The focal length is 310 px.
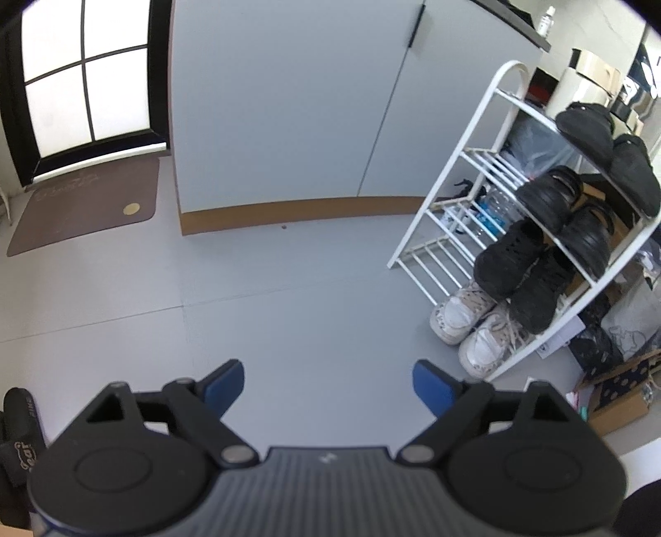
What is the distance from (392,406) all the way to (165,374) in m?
0.470

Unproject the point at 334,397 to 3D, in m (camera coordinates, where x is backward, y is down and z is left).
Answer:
(-0.585, 0.212, -0.011)

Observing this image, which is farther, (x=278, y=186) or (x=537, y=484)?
(x=278, y=186)

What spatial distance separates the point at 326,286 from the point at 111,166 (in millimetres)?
943

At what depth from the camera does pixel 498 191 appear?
34.90 inches

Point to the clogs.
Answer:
[607,145]

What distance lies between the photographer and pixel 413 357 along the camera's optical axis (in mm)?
680

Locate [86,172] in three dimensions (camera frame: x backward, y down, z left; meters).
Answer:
(-0.820, -0.451, 0.927)

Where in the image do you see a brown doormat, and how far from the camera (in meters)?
[87,207], 0.730 meters

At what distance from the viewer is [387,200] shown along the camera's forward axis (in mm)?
926

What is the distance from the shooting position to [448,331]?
0.636 meters

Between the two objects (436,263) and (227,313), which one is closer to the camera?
(227,313)

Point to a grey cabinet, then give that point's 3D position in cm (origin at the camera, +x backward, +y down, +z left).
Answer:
(289,103), at (-55.2, -39.4, 8.2)

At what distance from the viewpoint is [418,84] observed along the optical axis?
594 mm

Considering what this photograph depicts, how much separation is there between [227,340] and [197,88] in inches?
20.37

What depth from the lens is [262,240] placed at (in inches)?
31.55

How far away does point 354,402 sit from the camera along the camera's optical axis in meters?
0.587

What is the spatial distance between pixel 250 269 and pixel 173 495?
712 mm

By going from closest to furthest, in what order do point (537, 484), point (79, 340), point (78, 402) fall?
point (537, 484) → point (78, 402) → point (79, 340)

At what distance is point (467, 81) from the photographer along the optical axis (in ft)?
1.991
